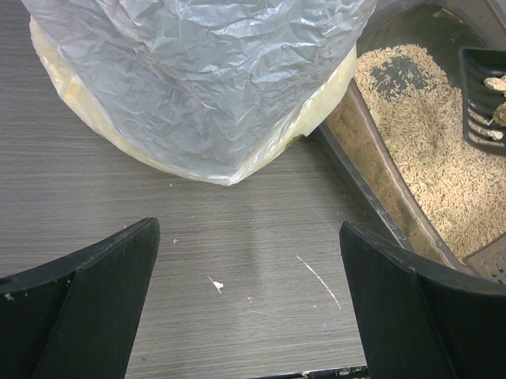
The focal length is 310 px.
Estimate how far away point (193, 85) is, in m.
0.151
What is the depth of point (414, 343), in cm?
8.2
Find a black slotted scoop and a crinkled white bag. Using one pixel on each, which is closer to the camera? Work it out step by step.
Black slotted scoop: at (480, 63), depth ≈ 27.7 cm
Crinkled white bag: at (201, 87), depth ≈ 15.1 cm
Depths: 15.1 < 27.7
Closer: crinkled white bag
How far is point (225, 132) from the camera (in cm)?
18.5
